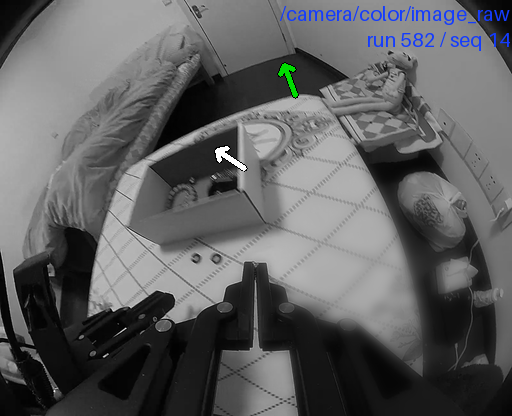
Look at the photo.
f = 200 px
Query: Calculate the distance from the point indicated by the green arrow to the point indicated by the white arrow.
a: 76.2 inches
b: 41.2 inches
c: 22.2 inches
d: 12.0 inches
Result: a
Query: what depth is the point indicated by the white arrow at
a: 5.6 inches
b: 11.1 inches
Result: b
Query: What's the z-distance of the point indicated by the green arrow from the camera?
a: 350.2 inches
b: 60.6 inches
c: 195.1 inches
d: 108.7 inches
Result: b
